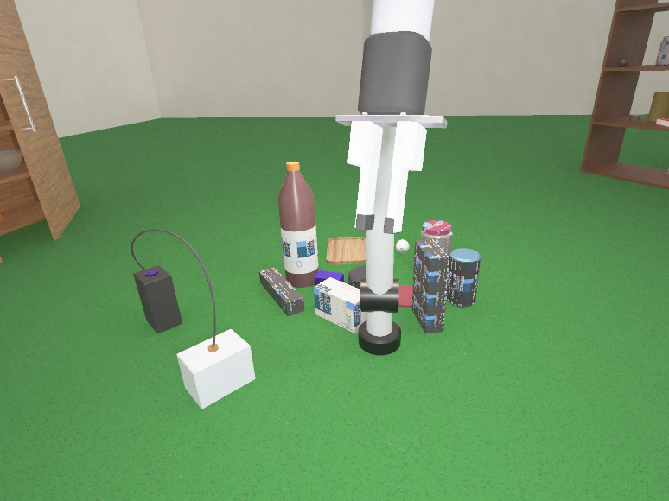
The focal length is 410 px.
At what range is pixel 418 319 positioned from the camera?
88.0 cm

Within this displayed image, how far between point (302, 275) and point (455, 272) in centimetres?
37.2

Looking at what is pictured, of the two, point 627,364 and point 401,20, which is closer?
point 401,20

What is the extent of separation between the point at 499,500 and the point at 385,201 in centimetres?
44.0

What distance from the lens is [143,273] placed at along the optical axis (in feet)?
2.876

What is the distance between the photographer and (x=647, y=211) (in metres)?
1.427

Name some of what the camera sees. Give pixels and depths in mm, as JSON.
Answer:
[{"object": "bottle", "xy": [298, 228], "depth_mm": 975}, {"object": "box", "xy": [430, 285], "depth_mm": 797}, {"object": "can", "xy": [462, 277], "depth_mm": 894}, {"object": "tray", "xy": [347, 250], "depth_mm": 1227}]

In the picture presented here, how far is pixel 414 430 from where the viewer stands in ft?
2.052

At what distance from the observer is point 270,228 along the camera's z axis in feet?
4.704

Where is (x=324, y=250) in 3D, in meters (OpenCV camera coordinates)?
(-0.030, 0.001, 1.242)

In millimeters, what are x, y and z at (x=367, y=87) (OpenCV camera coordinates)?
(28, -137, 342)

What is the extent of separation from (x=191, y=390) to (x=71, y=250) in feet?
3.028

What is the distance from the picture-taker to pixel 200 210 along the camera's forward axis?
165.3 centimetres

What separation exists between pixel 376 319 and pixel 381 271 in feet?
0.350

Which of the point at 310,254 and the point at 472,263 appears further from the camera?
the point at 310,254

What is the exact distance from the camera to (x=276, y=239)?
1.339 meters

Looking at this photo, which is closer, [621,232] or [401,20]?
[401,20]

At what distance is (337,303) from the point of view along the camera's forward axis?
86.1 centimetres
